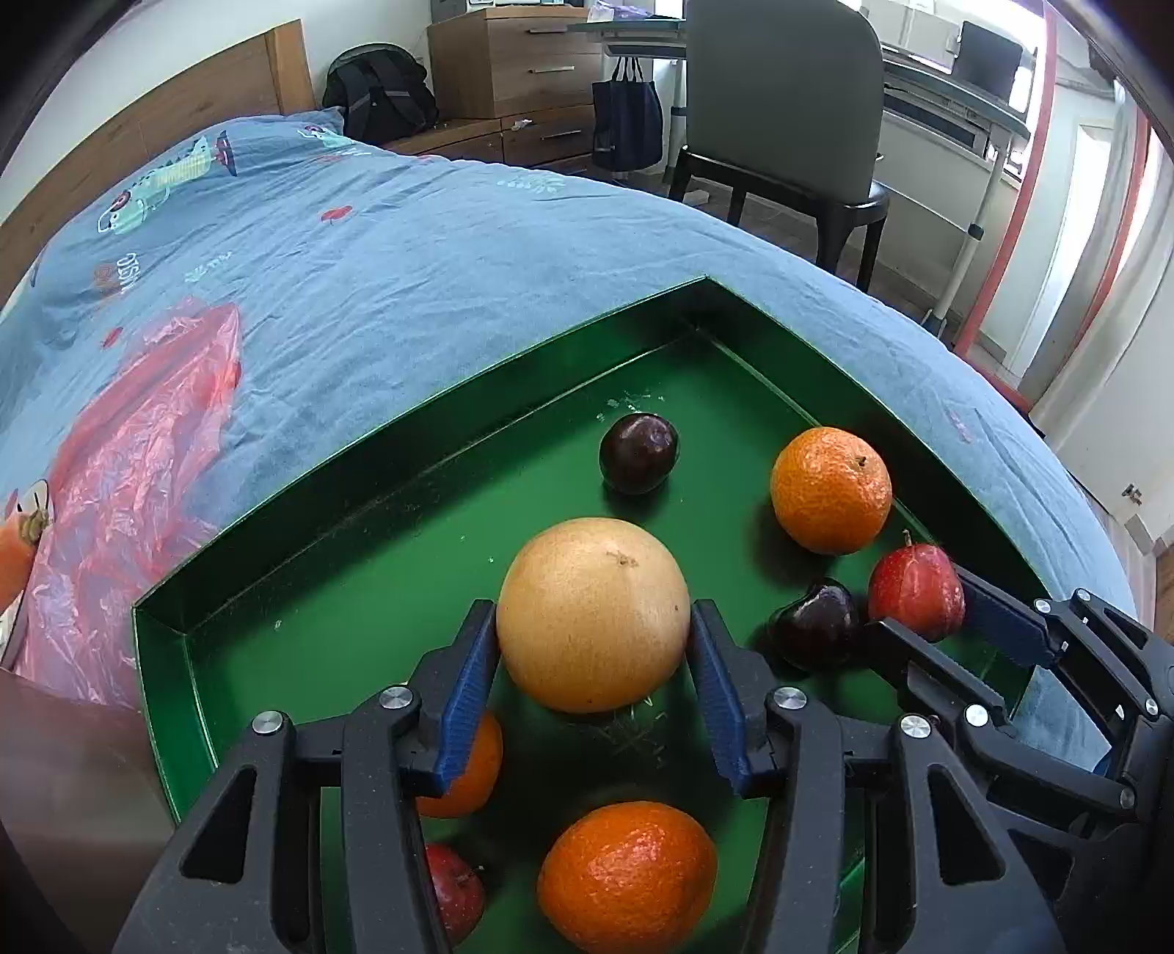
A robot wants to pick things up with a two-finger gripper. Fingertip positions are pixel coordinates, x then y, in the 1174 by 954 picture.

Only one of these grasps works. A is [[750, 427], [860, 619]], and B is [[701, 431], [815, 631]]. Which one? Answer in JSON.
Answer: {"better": "A", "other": "slips"}

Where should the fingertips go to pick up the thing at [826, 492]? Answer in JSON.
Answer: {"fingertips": [[755, 434], [878, 596]]}

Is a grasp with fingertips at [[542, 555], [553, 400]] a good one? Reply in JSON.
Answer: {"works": false, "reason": "misses"}

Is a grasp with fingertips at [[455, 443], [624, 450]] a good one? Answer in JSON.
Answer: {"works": false, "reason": "finger_hits_object"}

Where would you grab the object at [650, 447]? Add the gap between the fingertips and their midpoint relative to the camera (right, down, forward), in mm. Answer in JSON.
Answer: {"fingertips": [[634, 401], [639, 556]], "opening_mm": 68, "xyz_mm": [18, -9, 163]}

